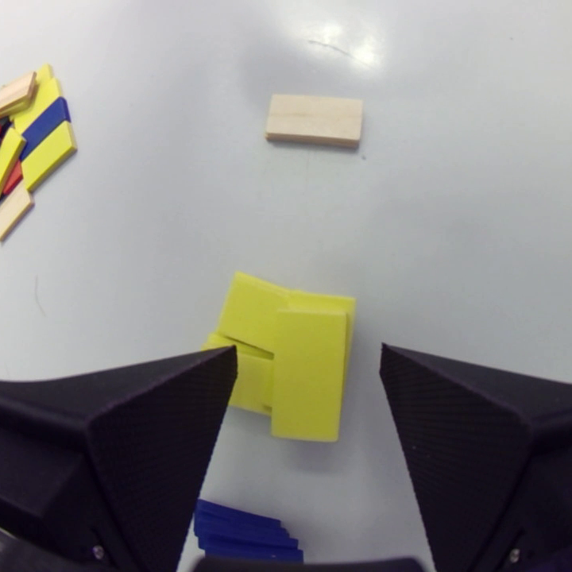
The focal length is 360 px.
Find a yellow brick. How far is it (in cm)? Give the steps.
Location: (309, 362)
Endpoints: (273, 372), (343, 377)
Size in the image = sqrt((343 - 273)^2 + (377 - 372)^2) = 70 px
Actual size ≈ 2.2 cm
Distance from the camera = focal length * actual size / size in the image = 360 * 2.2 / 70 = 11.3 cm
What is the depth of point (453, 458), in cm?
7.1
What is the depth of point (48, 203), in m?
0.16
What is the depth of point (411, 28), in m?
0.15
